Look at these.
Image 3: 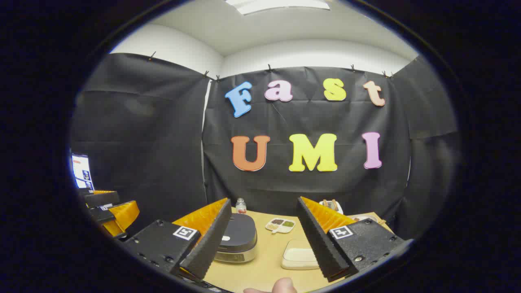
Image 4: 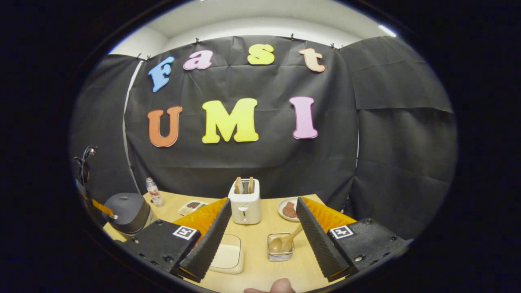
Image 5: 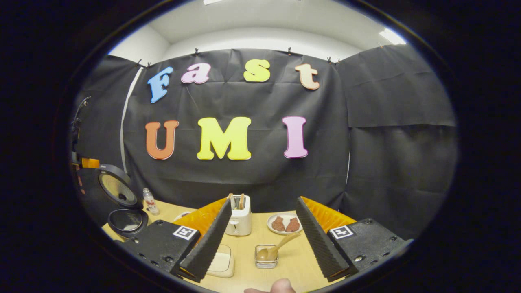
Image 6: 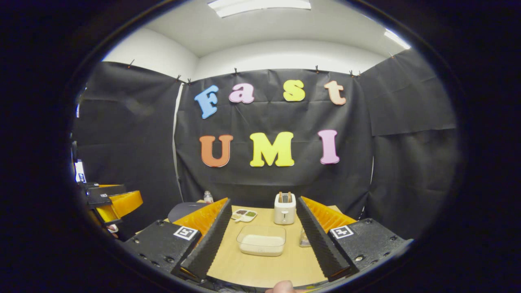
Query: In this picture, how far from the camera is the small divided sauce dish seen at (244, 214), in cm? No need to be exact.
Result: 82 cm, roughly.
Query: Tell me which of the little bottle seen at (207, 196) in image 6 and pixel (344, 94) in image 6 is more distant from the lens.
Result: Pixel (344, 94) in image 6 is more distant.
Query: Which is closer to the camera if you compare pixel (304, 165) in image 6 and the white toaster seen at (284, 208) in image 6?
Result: The white toaster seen at (284, 208) in image 6 is in front.
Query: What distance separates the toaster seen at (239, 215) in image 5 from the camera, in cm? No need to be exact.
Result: 47 cm, roughly.
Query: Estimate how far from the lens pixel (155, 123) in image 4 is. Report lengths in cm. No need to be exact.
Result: About 71 cm from the camera.
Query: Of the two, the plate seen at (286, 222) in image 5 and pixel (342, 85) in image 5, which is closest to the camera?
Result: Going with the plate seen at (286, 222) in image 5.
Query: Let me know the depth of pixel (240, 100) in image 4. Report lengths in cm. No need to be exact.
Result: Depth: 79 cm.
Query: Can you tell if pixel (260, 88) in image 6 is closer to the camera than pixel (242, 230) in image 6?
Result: No
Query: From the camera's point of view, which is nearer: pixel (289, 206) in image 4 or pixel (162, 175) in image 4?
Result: Pixel (289, 206) in image 4 is the nearer one.
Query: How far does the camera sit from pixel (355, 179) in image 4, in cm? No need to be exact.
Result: Somewhere near 83 cm.
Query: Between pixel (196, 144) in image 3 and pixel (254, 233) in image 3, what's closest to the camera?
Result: Pixel (254, 233) in image 3, I think.
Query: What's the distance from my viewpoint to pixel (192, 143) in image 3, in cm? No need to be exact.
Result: It's 99 cm away.
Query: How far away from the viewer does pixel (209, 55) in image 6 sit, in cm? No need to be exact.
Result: I'd estimate 155 cm.
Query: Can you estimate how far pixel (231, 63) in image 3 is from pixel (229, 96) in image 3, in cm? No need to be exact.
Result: Roughly 117 cm in a straight line.
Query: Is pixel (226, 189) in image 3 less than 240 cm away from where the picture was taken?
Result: Yes
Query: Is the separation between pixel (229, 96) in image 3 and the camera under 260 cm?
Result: Yes
